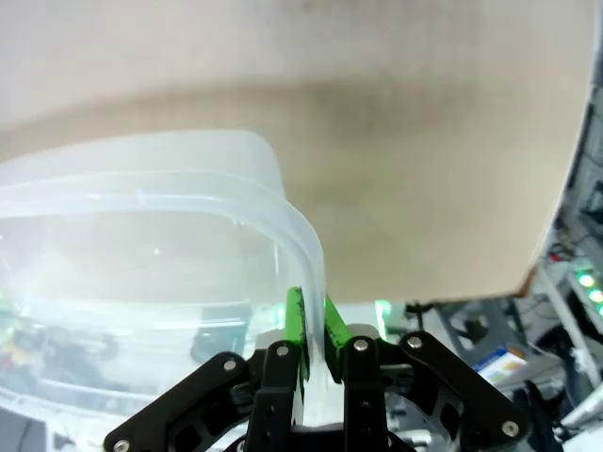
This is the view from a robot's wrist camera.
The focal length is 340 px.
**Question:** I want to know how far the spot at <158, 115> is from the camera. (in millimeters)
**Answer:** Approximately 212 millimeters.

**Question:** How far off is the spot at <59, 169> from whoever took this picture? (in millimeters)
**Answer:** Approximately 234 millimeters.

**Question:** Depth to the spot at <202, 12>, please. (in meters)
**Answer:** Approximately 0.170 meters.

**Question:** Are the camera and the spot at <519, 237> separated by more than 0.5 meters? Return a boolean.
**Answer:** False

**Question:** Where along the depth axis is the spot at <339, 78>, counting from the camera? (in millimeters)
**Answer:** Approximately 197 millimeters.

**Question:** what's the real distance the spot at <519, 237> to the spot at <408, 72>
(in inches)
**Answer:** Approximately 7.3 inches.

